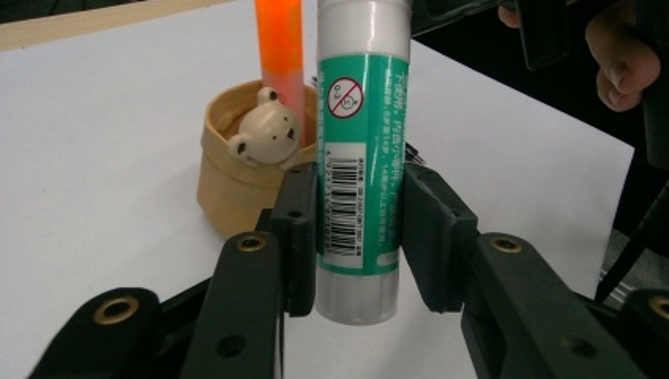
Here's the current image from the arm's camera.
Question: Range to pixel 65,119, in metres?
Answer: I'd say 0.264 m.

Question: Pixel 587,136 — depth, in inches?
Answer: Roughly 14.8 in.

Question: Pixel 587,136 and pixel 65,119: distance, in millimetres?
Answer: They're about 503 mm apart.

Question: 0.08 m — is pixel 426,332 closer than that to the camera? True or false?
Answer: False

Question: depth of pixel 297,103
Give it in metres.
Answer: 0.209 m, roughly.

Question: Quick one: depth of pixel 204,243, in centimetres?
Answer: Depth: 21.5 cm.

